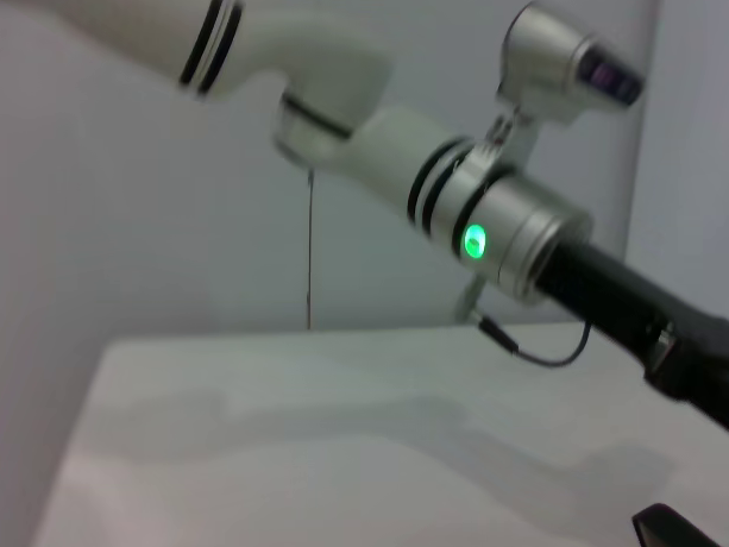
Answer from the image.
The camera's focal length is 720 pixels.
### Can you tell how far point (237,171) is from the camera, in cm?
74.8 cm

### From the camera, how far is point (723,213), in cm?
68.7 cm

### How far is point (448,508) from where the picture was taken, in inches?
16.9 in

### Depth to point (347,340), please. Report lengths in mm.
681 mm

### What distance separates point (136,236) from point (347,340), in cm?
25.2 cm

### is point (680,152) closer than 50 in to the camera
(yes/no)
yes

